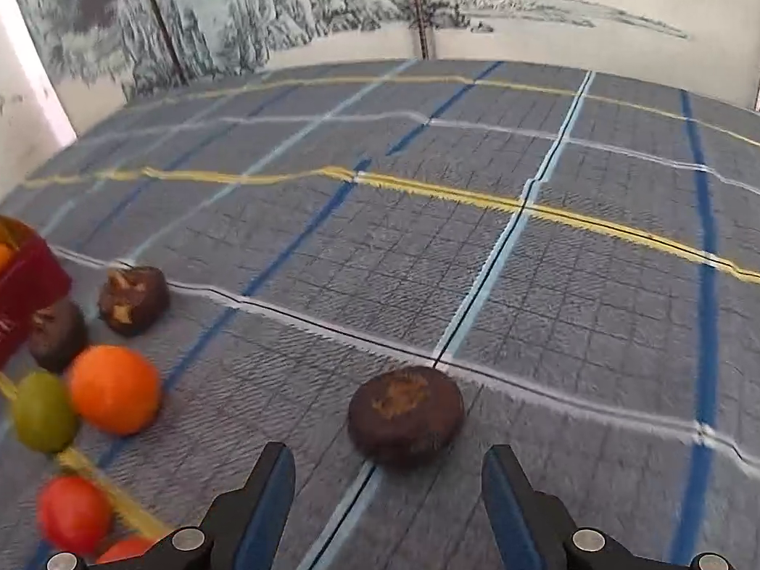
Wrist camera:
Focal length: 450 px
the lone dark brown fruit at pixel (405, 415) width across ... 3.8 centimetres
